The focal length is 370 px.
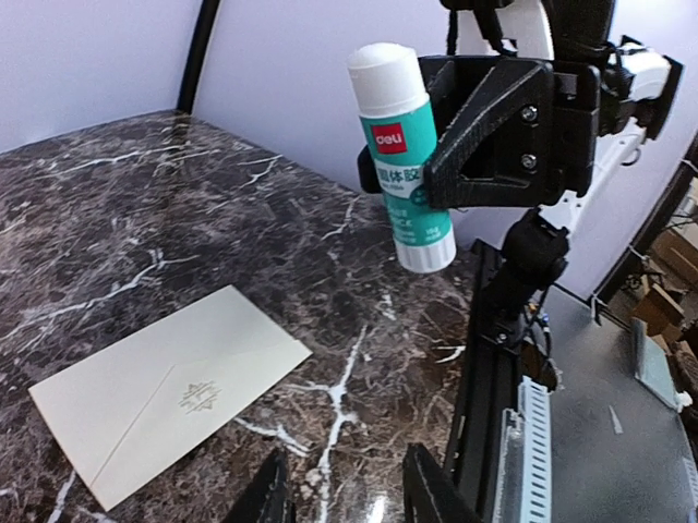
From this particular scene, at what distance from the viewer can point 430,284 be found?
19.86 inches

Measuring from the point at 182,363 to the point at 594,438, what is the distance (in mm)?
468

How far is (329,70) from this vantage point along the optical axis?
0.66m

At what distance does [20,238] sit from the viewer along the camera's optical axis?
0.30m

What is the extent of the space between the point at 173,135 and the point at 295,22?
329 mm

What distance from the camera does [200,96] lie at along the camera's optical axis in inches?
31.18

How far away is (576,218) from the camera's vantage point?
15.79 inches

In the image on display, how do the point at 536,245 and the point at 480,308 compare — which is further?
the point at 480,308

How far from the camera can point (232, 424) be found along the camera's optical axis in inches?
9.98

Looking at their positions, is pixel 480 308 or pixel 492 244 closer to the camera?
pixel 480 308

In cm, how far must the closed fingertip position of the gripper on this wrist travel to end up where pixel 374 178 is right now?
9.9

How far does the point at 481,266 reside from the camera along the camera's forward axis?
24.05 inches

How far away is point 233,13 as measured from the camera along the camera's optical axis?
672mm

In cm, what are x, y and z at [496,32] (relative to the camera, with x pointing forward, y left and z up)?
(15.2, -7.9, 11.6)

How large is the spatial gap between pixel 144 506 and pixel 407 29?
2.426 feet

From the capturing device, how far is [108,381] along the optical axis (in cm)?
23.5

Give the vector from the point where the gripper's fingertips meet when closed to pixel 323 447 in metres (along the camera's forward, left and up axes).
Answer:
(0.172, 0.015, -0.088)

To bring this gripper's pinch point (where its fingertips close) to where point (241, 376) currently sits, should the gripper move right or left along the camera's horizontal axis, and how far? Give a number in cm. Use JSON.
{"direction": "left", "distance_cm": 8.1}

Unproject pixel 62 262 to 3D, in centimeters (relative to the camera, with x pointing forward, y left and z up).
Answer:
(30.3, 27.6, 0.1)

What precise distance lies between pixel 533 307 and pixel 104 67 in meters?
0.83

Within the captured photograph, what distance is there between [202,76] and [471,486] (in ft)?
2.99

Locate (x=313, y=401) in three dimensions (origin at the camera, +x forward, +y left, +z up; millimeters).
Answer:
(296, 21, -115)

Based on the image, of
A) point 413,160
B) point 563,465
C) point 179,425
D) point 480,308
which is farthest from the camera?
point 480,308

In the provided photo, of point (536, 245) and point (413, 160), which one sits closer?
point (413, 160)

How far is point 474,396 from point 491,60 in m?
0.32

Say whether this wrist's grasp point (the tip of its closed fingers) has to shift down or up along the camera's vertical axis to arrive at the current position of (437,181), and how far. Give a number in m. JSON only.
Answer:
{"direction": "up", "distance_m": 0.080}

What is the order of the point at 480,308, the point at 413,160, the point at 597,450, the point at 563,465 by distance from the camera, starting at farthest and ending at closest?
the point at 480,308, the point at 597,450, the point at 563,465, the point at 413,160
